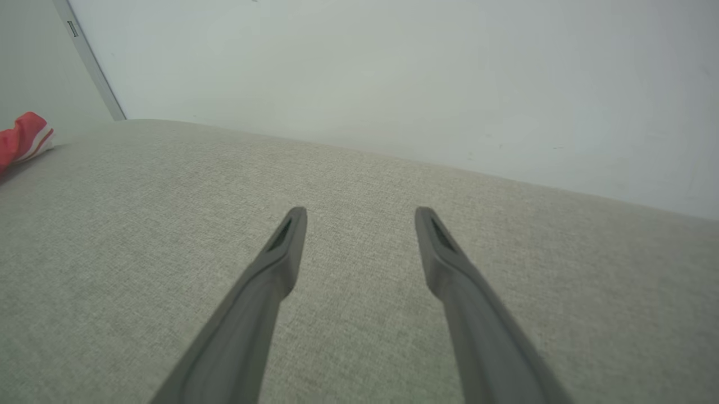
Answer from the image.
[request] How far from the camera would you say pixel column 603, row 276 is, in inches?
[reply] 6.5
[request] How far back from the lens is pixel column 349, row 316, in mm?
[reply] 147
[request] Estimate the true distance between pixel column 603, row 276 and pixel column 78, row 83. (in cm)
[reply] 110.3
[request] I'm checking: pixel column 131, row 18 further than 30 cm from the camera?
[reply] Yes.
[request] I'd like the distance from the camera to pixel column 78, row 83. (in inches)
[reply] 27.2
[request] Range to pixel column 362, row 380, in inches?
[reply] 4.8
